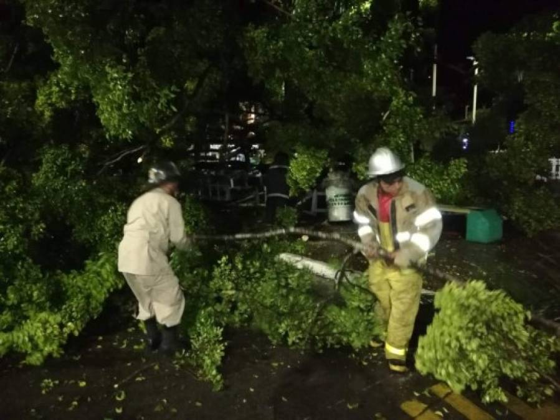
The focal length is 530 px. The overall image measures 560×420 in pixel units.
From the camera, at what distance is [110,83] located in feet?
17.0

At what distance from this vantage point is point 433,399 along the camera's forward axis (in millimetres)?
3951

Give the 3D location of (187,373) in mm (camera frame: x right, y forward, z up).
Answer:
(-756, 4355, -1334)

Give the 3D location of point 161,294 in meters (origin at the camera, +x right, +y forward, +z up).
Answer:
(-0.99, 4.47, -0.70)

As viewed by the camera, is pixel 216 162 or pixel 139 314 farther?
pixel 216 162

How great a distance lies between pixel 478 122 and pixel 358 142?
4669 mm

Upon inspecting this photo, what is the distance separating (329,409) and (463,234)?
612cm

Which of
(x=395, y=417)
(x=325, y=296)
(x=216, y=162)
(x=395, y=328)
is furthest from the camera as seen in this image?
(x=216, y=162)

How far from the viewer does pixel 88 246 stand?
568 cm

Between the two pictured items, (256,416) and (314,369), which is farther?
(314,369)

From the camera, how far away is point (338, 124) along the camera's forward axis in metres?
5.98

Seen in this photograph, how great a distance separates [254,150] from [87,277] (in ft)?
24.1

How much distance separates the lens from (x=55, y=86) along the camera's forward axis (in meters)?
5.50

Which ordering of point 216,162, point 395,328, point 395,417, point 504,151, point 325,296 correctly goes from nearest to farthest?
1. point 395,417
2. point 395,328
3. point 325,296
4. point 504,151
5. point 216,162

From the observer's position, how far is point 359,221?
15.2 feet

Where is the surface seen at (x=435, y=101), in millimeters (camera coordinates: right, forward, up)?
(2363, 8117, 1645)

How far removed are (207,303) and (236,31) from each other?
10.2ft

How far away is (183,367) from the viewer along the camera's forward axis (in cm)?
445

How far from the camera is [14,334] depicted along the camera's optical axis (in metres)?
4.38

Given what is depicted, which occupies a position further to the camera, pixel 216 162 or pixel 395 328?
pixel 216 162

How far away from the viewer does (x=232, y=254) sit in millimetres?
6141

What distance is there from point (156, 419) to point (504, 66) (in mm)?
7441

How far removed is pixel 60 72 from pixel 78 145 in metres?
0.90
